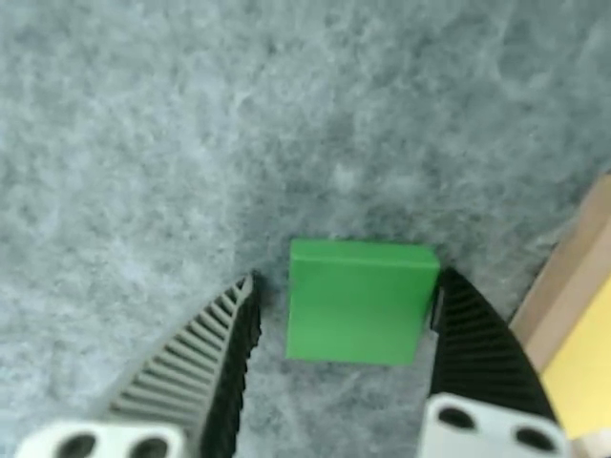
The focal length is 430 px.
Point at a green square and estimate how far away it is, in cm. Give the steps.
Pixel: (359, 293)
Opposite edges: (290, 298), (428, 306)
Span in the image = sqrt((428 - 290)^2 + (306 - 298)^2) = 138 px
Actual span ≈ 3.4 cm
Distance from the camera = focal length * actual span / span in the image = 430 * 3.4 / 138 = 10.6 cm
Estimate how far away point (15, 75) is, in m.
0.09
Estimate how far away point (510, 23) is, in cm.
8.4
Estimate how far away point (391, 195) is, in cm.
10.2
